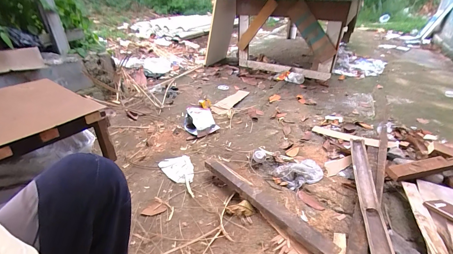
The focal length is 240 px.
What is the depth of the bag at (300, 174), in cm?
116.9
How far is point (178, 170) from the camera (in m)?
1.16
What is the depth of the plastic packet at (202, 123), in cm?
150.9
